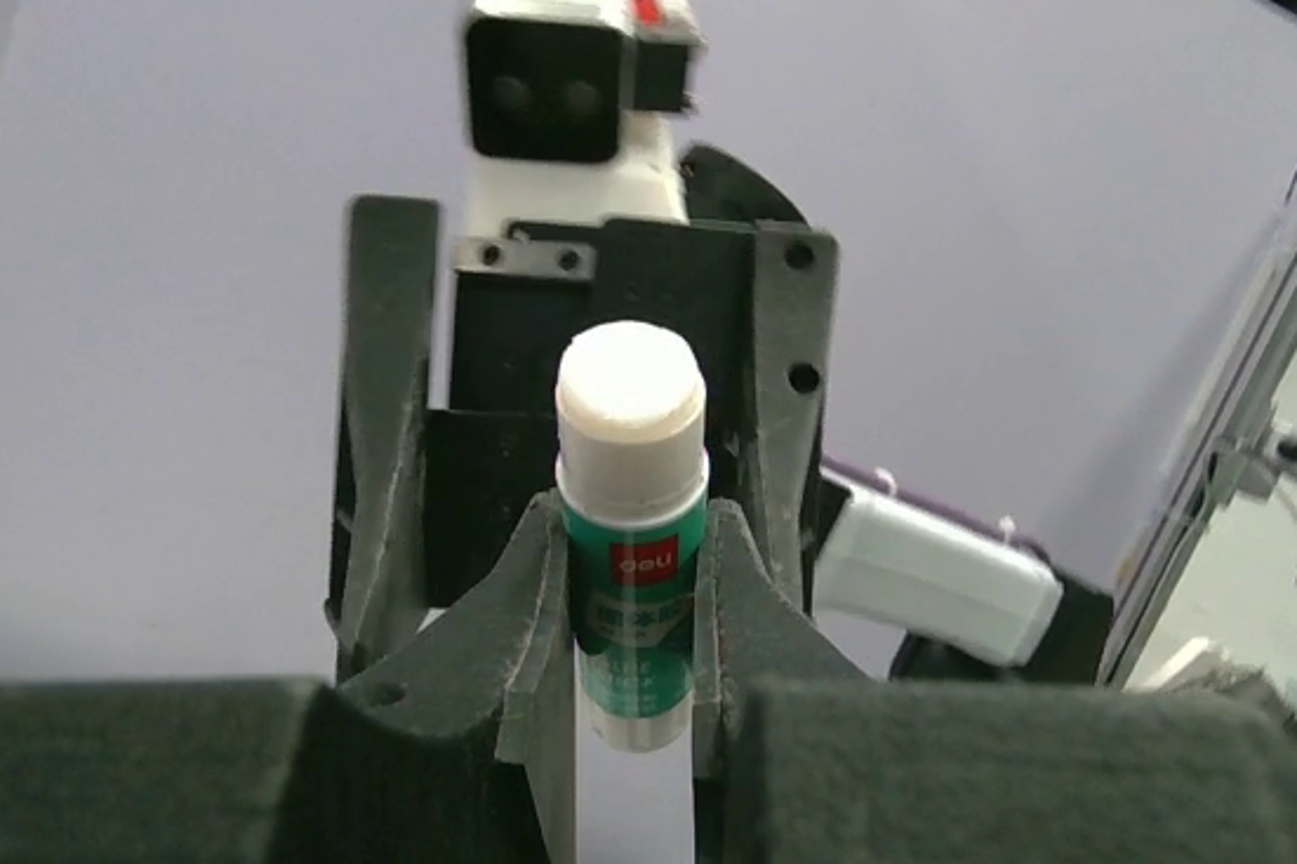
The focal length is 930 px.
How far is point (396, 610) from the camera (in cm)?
18.1
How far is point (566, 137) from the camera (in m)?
0.243
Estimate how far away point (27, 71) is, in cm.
71.8
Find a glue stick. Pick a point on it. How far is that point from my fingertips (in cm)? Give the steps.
Where the fingertips would meet: pixel (646, 519), depth ~ 14.9 cm
Glue stick: pixel (629, 391), depth ~ 10.6 cm
Forward = object depth - fingertip depth = 10.6 - 14.9 = -4.3 cm
Right of the fingertips ~ 0.0 cm
Down from the fingertips ~ -2.0 cm
Distance = sqrt(forward**2 + right**2 + down**2) = sqrt((-4.3)**2 + 0.0**2 + (-2.0)**2) = 4.7 cm
